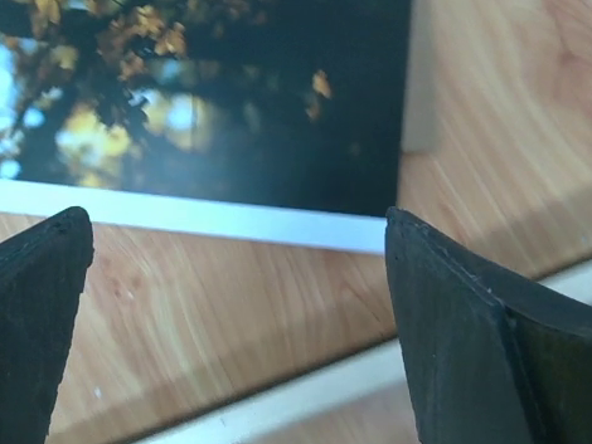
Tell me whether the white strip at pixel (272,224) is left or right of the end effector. right
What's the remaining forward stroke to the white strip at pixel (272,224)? 6.8 centimeters
